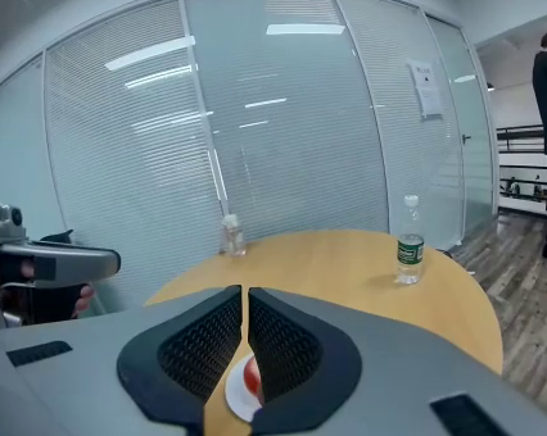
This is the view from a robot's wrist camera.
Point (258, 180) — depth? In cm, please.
That's 102.3 cm.
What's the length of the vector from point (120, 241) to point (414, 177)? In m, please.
Approximately 2.003 m.
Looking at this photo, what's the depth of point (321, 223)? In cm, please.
The depth is 116.9 cm.
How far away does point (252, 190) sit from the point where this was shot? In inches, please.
40.5 in.
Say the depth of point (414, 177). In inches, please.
Close to 50.6 in.
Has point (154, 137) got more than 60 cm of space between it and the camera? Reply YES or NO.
YES
